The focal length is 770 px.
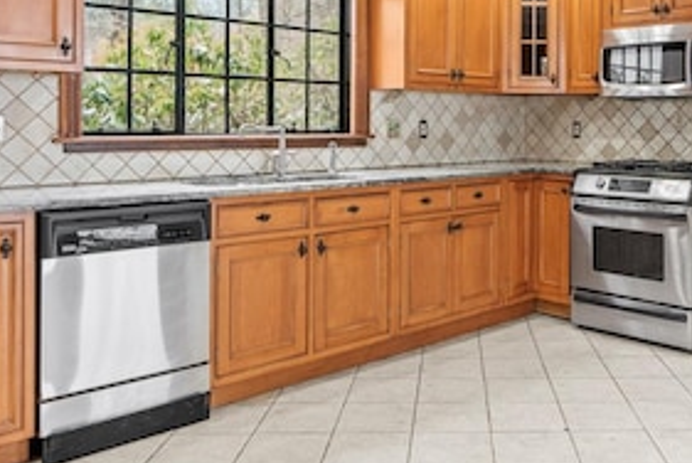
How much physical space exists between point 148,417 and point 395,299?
135 cm

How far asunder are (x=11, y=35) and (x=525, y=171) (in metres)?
2.96

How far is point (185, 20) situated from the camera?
3.95m

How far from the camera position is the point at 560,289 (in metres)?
4.80

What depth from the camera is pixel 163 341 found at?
3.31 metres

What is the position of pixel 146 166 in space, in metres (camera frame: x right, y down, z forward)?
(-0.91, -0.33, 3.84)

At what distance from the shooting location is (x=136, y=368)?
129 inches

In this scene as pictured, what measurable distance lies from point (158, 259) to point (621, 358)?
2.36 meters

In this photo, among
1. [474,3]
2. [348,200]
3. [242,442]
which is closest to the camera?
[242,442]

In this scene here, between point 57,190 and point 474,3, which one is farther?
point 474,3

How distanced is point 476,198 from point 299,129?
1.09 m

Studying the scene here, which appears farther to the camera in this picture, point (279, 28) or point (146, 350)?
point (279, 28)

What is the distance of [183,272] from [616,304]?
244 cm

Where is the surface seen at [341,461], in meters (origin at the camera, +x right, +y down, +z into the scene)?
(0.01, 0.81, 2.97)

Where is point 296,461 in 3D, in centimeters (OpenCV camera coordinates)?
(-15, 81, 300)

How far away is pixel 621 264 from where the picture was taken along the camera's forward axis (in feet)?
14.1

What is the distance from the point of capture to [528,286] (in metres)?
4.92

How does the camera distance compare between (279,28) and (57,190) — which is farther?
(279,28)

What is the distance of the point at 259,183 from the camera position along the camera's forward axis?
373 cm

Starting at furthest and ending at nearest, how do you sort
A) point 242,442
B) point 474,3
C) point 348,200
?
point 474,3 > point 348,200 > point 242,442

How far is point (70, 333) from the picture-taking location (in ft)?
10.2

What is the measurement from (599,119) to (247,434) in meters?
3.16

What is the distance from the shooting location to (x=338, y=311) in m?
3.91
